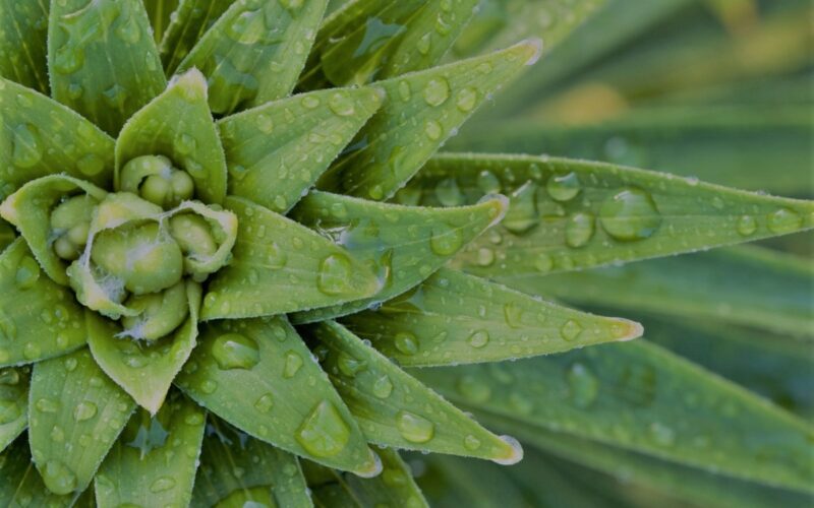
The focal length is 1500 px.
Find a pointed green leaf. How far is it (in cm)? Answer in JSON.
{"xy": [478, 323], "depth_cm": 12.3}
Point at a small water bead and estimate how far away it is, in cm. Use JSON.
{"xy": [630, 214], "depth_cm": 13.3}
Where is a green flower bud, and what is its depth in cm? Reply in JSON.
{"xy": [139, 257], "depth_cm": 11.8}
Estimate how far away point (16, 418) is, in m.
0.119
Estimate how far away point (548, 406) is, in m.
0.156
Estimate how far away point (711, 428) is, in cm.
16.8
